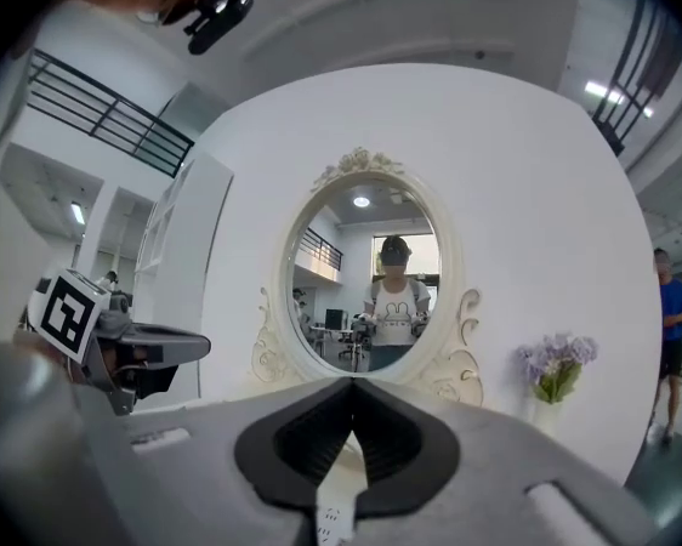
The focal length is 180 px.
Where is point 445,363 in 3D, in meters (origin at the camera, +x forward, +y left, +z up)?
(0.331, -0.225, -0.194)

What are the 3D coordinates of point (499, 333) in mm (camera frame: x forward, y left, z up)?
(305, -345, -128)

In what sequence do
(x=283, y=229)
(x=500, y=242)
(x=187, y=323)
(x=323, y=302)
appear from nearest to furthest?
1. (x=500, y=242)
2. (x=323, y=302)
3. (x=283, y=229)
4. (x=187, y=323)

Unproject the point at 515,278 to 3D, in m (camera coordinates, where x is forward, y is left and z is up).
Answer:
(0.313, -0.393, -0.007)

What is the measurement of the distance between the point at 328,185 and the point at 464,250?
45.8 centimetres

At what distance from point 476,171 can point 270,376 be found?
0.872m

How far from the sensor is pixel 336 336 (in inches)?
19.55

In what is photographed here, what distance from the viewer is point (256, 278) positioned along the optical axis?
66.6cm

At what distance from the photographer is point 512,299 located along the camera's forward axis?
30.7 cm

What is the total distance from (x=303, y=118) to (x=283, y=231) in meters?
0.724

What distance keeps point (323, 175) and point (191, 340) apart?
594 mm

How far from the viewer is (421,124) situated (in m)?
0.511

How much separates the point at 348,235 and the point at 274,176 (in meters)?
0.515

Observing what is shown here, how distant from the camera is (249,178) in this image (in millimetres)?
909

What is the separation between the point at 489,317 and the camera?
321 mm

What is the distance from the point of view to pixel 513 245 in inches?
12.90

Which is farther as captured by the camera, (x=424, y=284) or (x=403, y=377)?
(x=424, y=284)

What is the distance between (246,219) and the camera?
0.805 metres

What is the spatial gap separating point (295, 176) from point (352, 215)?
33.5cm

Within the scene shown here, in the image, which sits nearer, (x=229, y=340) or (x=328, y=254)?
(x=328, y=254)

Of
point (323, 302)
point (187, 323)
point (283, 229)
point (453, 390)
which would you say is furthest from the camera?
point (187, 323)

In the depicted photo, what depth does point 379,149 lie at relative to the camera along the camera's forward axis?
1.801ft

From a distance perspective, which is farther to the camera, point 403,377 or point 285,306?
point 285,306
